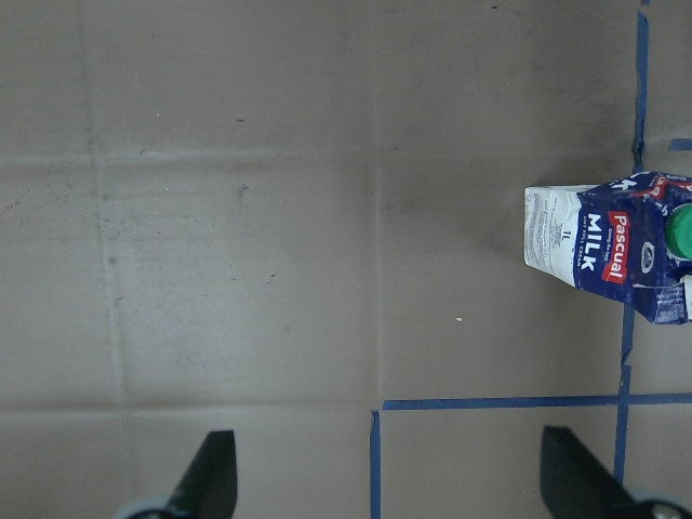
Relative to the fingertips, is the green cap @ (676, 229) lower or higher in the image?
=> Higher.
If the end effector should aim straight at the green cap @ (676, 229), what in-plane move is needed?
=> Right by 6.3 inches; up by 2.5 inches.
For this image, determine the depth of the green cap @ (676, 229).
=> 10.4 inches.
